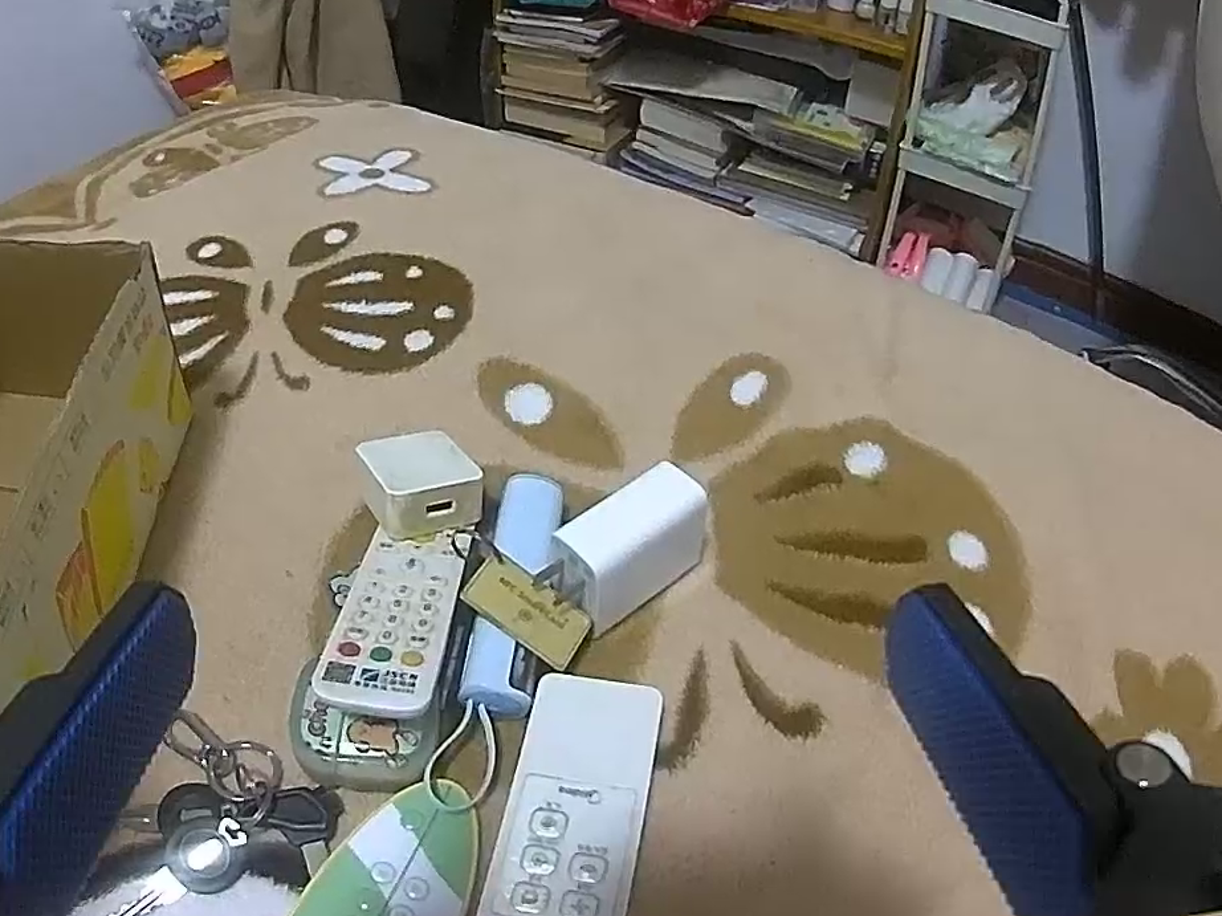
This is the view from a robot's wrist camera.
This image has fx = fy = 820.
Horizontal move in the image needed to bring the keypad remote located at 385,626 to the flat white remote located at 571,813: right.
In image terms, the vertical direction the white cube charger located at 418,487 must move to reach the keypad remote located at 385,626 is down.
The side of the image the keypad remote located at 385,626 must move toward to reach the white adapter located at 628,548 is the right.
